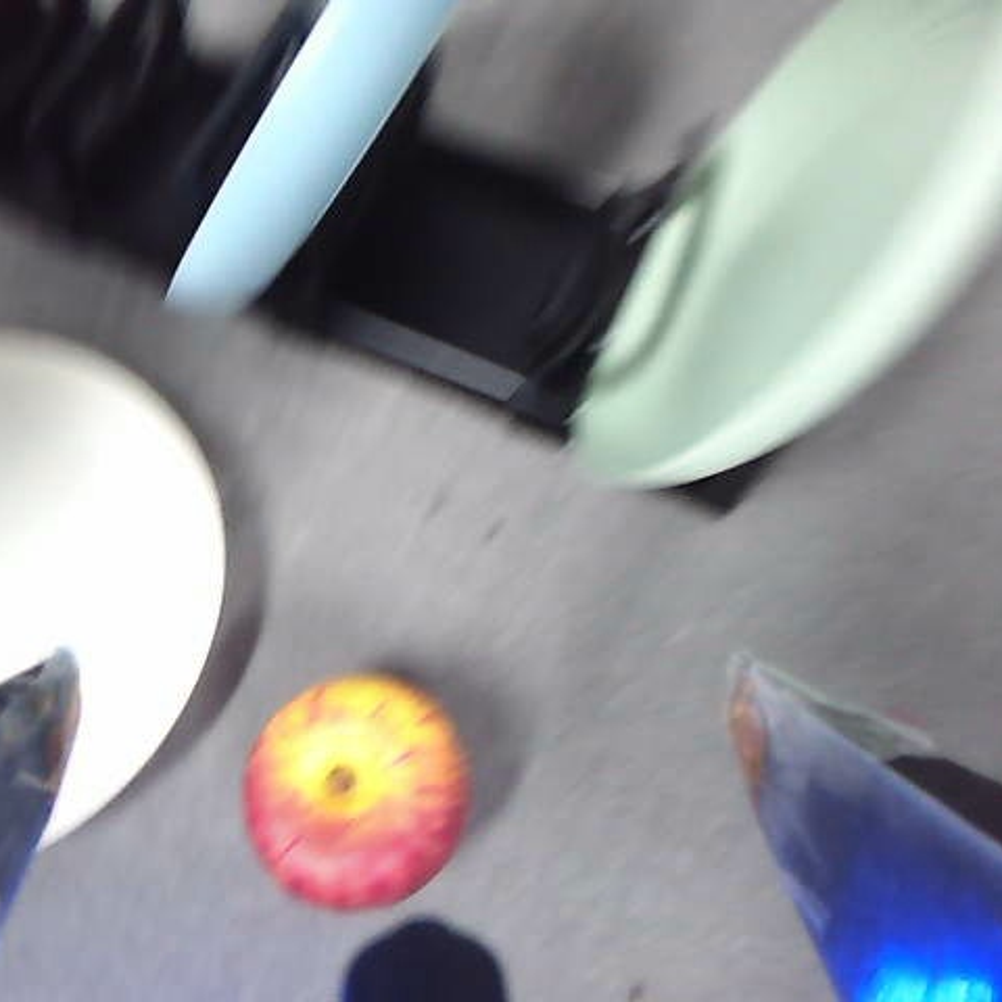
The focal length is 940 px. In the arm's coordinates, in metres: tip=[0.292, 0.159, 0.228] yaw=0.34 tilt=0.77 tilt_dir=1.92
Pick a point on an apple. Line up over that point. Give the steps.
Apple: at (355, 790)
Going straight down, the gripper lands at: (406, 791)
Error right in the image ≈ -0.015 m
Error up in the image ≈ 0.001 m
Image right, in the arm's axes = (cos(yaw), sin(yaw)) = (cos(0.34), sin(0.34)) = (0.943, 0.333)
Image up, in the arm's axes = (-sin(yaw), cos(yaw)) = (-0.333, 0.943)
Move = error right × image right + error up × image up = -0.015 × (0.943, 0.333) + 0.001 × (-0.333, 0.943) = (-0.014, -0.004) m
Target = tip + move = (0.292, 0.159) + (-0.014, -0.004) = (0.278, 0.155) m
Length of the move = √((-0.014)² + (-0.004)²) = 0.015 m
Lined up to begin with (within 0.02 m)? 0.015 < 0.02, so yes
